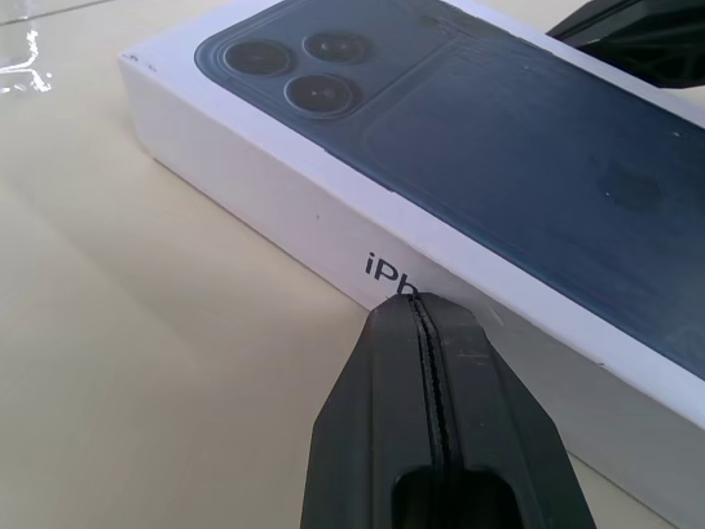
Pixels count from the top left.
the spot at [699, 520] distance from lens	9.1 cm.
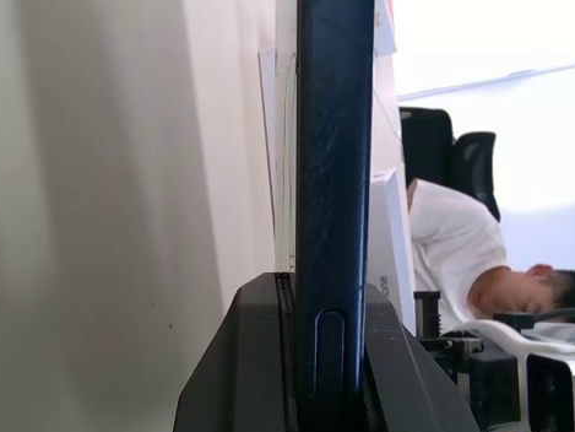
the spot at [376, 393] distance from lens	6.2 cm.
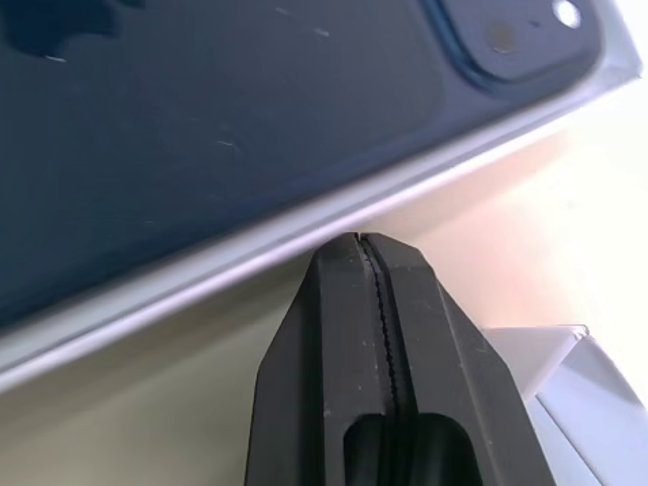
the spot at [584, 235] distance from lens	14.0 cm.
